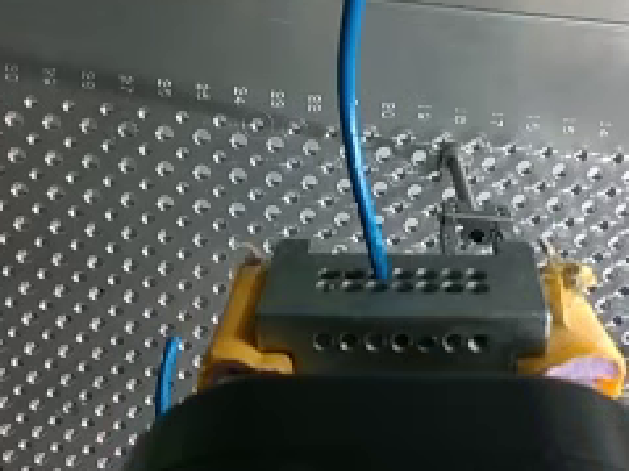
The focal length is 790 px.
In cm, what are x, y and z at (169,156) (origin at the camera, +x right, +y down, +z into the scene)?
(-7.9, -4.4, 44.8)

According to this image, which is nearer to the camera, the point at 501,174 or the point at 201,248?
the point at 501,174

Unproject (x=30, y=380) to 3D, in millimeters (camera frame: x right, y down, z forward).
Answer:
(-175, 90, 511)

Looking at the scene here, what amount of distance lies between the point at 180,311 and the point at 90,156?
104 millimetres

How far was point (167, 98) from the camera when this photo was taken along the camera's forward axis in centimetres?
43.7

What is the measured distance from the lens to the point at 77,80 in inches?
17.23

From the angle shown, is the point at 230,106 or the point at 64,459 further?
the point at 64,459

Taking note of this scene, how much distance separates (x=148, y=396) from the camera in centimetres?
50.7

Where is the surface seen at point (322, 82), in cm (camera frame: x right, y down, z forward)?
(0.4, -8.2, 42.6)

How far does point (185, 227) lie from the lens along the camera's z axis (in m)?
0.463

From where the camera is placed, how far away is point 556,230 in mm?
445

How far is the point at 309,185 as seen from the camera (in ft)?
1.476

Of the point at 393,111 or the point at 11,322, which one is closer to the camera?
the point at 393,111

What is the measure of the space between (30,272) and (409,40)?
257mm

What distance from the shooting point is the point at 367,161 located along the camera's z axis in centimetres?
44.0

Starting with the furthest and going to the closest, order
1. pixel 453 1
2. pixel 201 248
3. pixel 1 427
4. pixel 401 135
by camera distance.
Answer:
pixel 1 427
pixel 201 248
pixel 401 135
pixel 453 1

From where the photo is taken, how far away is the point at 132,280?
478 mm

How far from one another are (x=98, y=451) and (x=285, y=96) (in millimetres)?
263

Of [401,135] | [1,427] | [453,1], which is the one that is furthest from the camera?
[1,427]

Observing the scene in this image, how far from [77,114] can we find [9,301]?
0.126 metres

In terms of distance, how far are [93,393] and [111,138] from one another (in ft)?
0.543

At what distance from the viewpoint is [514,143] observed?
16.87 inches

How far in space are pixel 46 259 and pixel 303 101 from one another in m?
0.178
